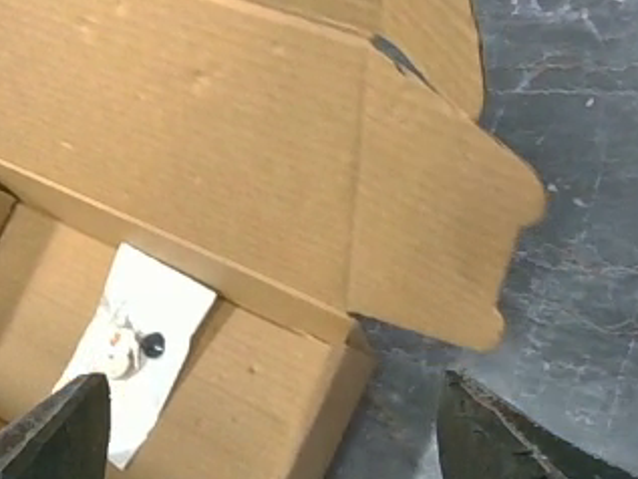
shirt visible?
No.
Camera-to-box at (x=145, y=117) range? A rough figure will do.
21 centimetres.
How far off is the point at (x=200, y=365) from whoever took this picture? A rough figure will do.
30 centimetres.
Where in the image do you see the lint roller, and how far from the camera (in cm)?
Lint roller not found.
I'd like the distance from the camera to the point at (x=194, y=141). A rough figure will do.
21 centimetres.
